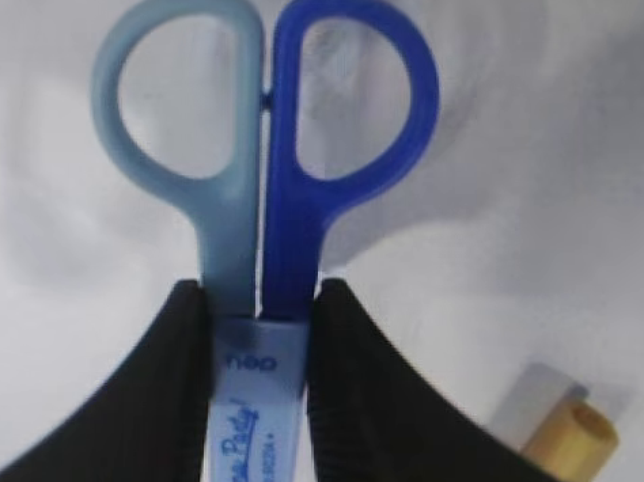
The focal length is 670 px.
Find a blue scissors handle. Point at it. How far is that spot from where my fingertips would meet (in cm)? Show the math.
Where the fingertips would meet: pixel (256, 298), depth ≈ 12.1 cm
Blue scissors handle: pixel (303, 204), depth ≈ 10.7 cm
Forward = object depth - fingertip depth = 10.7 - 12.1 = -1.4 cm
Right of the fingertips ≈ 0.8 cm
Down from the fingertips ≈ -1.8 cm
Straight-line distance = √(forward² + right² + down²) = √((-1.4)² + 0.8² + (-1.8)²) = 2.4 cm
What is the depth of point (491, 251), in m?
0.137
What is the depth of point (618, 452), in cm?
15.1
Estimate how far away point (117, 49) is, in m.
0.101
